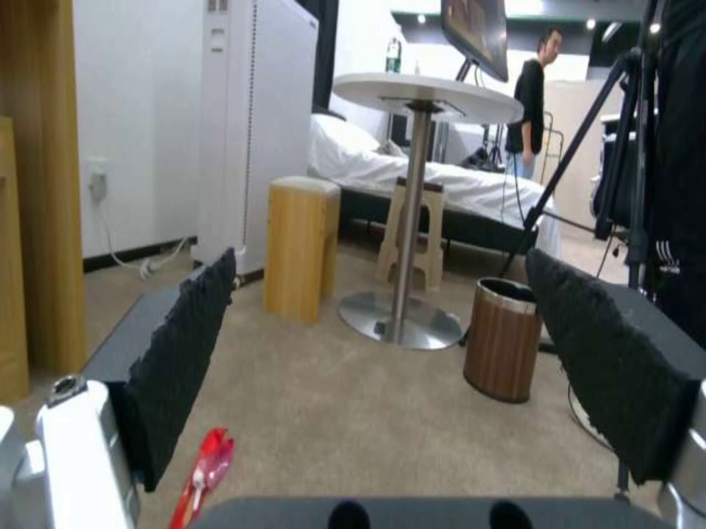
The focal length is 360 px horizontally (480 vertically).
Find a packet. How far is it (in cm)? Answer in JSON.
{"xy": [202, 471], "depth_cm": 69.4}
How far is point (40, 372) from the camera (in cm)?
90.0
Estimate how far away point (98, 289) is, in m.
1.423
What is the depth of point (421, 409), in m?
1.037
